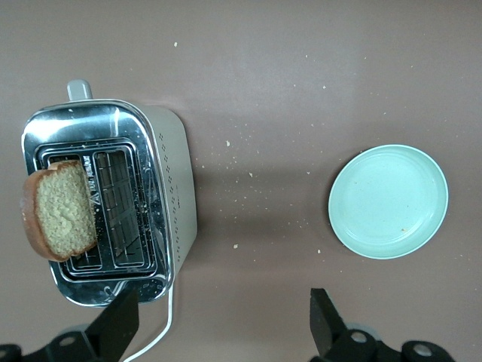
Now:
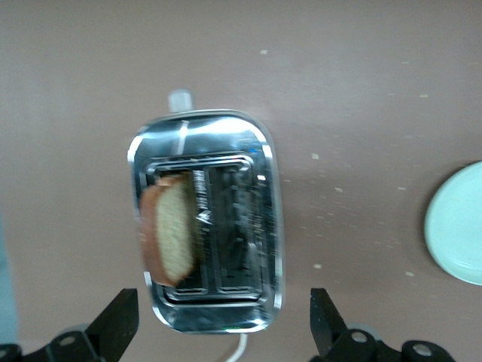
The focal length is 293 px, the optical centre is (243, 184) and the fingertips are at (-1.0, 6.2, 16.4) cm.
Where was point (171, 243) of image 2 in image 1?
[59, 222]
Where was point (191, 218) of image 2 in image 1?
[86, 200]
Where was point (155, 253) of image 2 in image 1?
[38, 230]
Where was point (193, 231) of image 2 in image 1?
[88, 212]
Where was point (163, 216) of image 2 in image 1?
[47, 197]
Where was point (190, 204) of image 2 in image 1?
[83, 187]
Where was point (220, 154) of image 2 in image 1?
[105, 141]
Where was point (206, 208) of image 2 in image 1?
[96, 190]
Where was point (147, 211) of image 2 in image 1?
[29, 192]
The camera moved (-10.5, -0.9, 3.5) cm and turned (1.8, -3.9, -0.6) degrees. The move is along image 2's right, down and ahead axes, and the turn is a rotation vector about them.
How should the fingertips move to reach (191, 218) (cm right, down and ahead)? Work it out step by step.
Same point in image 1: (86, 200)
Lens distortion: small
With the camera's turn undone = (86, 200) rotated by (-1.8, 3.9, 0.6) degrees = (110, 207)
Disparity in x = 110 - 191 = -81 px
Pixels from centre = 110 - 243 = -133 px
Depth = (focal length × move right - pixels from centre × move ahead) / disparity = (293 × (-10.5) - (-133) × 3.5) / (-81) = (-3076.5 - (-465.5)) / (-81) = -2611 / (-81) = 32.2 cm
Right of the camera = (x - centre x) × depth / focal length = (191 - 243) × 32.2 / 293 = -5.7 cm
Down from the camera = (y - centre y) × depth / focal length = (218 - 184) × 32.2 / 293 = 3.7 cm
Offset = (right, down, depth) - fingertips = (-5.7, 3.7, 32.2) - (-1.0, 6.2, 16.4) = (-4.7, -2.5, 15.8) cm
Between the fingers? no
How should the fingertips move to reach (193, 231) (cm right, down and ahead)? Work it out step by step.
Same point in image 1: (88, 212)
Lens distortion: small
With the camera's turn undone = (88, 212) rotated by (-1.8, 3.9, 0.6) degrees = (112, 219)
Disparity in x = 112 - 193 = -81 px
Pixels from centre = 112 - 243 = -131 px
Depth = (focal length × move right - pixels from centre × move ahead) / disparity = (293 × (-10.5) - (-131) × 3.5) / (-81) = (-3076.5 - (-458.5)) / (-81) = -2618 / (-81) = 32.3 cm
Right of the camera = (x - centre x) × depth / focal length = (193 - 243) × 32.3 / 293 = -5.5 cm
Down from the camera = (y - centre y) × depth / focal length = (231 - 184) × 32.3 / 293 = 5.2 cm
Offset = (right, down, depth) - fingertips = (-5.5, 5.2, 32.3) - (-1.0, 6.2, 16.4) = (-4.5, -1.0, 15.9) cm
Between the fingers? no
